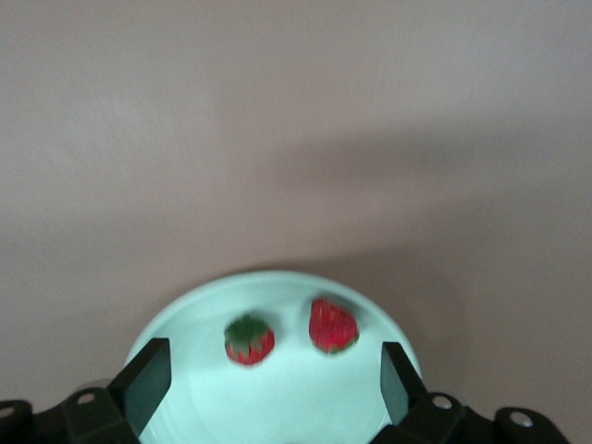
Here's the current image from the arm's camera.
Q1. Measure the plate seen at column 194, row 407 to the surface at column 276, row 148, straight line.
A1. About 0.192 metres

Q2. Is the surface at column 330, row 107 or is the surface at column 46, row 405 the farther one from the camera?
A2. The surface at column 46, row 405

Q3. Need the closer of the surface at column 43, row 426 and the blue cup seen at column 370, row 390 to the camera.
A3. Not visible

